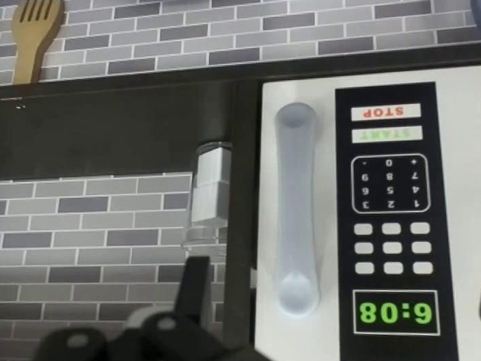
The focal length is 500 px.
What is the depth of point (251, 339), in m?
0.227
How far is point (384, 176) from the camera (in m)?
0.234
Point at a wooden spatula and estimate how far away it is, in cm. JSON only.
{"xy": [38, 16], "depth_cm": 45.3}
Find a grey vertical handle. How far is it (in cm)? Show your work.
Position in the image: (296, 115)
Endpoints: (296, 102), (297, 316)
Size in pixels = √((297 - 296)² + (316 - 102)²) = 214 px
True size ≈ 9.4 cm
Distance from the camera = focal length · true size / size in pixels = 500 · 9.4 / 214 = 22.0 cm
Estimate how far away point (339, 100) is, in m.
0.247
